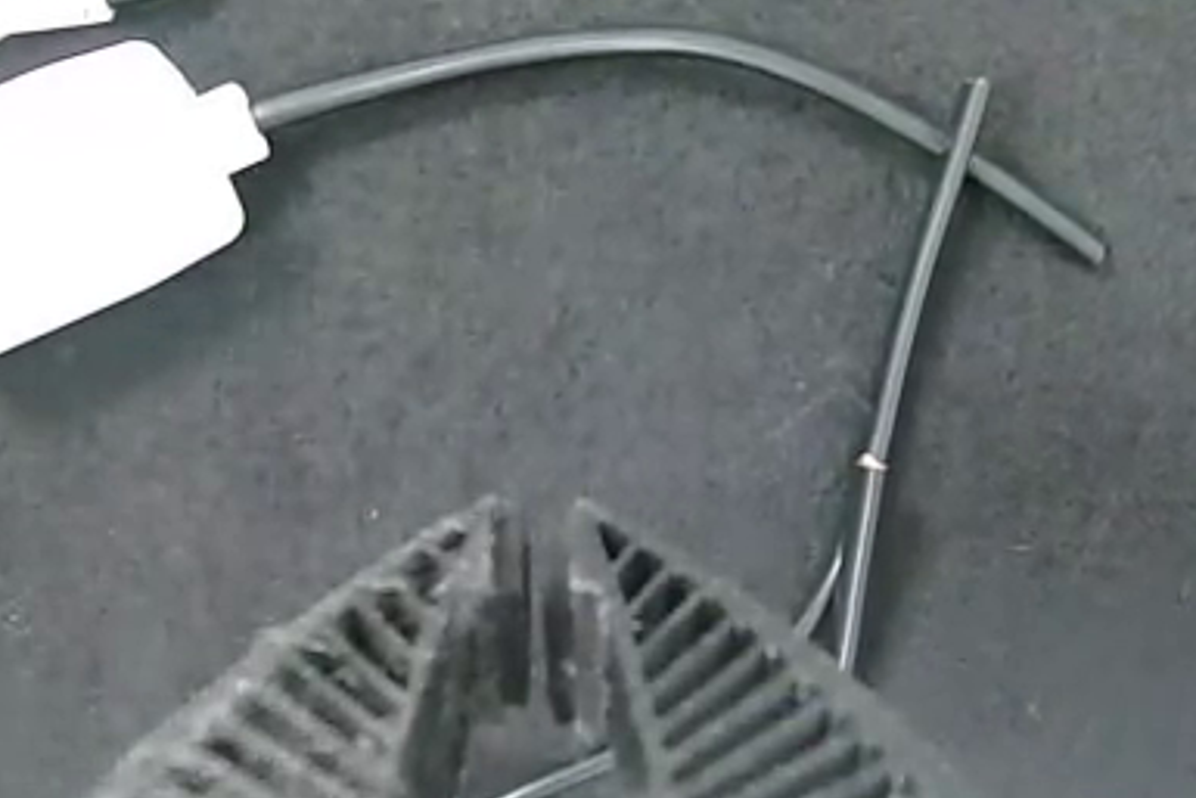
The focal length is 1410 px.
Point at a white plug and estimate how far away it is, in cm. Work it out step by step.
Position in the image: (54, 197)
Endpoints: (8, 86), (102, 306)
Size in pixels = sqrt((102 - 8)**2 + (306 - 86)**2) = 239 px
True size ~ 3.3 cm
Depth = focal length * true size / size in pixels = 1410 * 3.3 / 239 = 19.5 cm
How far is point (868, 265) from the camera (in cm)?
19.7
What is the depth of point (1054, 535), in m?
0.19
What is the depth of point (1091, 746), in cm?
18.6
